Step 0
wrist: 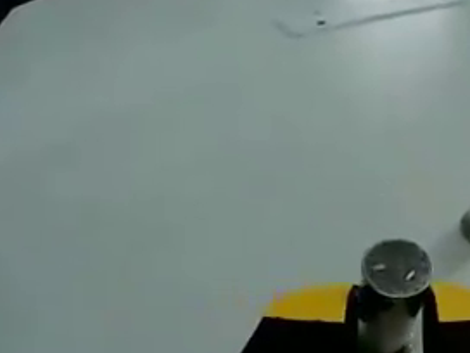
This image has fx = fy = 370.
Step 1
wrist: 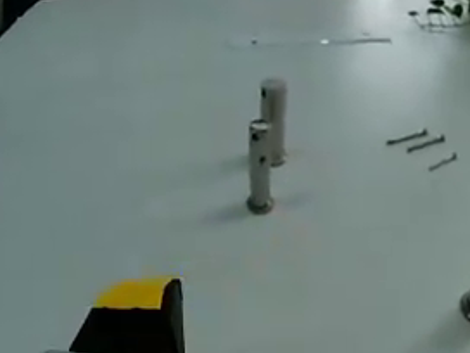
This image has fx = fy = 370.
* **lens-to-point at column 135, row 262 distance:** 21.6 centimeters.
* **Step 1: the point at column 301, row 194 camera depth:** 25.9 centimeters.
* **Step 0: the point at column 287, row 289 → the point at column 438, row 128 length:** 15.3 centimeters.
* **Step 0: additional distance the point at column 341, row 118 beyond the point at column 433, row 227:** 7.5 centimeters.
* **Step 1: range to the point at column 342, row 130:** 32.6 centimeters.
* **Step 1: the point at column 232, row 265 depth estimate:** 21.2 centimeters.
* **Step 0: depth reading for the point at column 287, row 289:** 16.0 centimeters.
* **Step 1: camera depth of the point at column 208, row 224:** 24.0 centimeters.
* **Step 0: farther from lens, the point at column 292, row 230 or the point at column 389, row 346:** The point at column 292, row 230.
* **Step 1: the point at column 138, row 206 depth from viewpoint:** 25.3 centimeters.
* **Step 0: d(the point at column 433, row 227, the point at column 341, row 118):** 10.5 centimeters.
